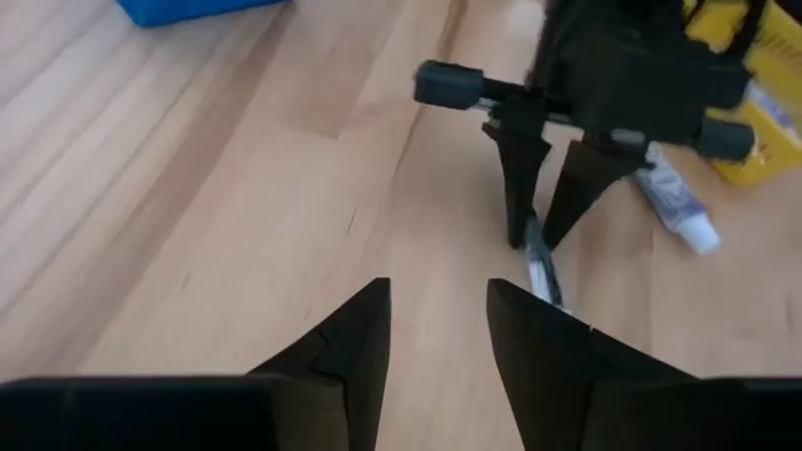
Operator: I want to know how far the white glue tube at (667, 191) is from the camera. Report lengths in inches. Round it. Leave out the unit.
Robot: 11
